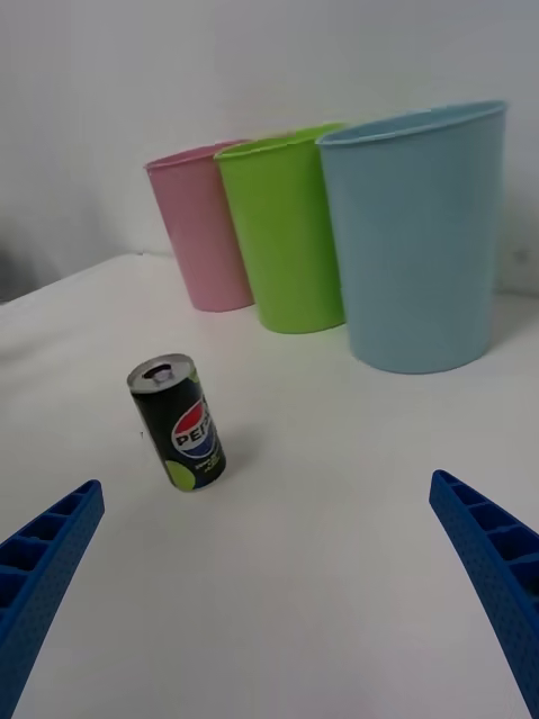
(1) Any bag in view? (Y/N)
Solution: N
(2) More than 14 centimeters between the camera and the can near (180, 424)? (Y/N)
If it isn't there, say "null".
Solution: Y
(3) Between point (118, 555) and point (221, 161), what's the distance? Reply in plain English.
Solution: 41.0 centimeters or so.
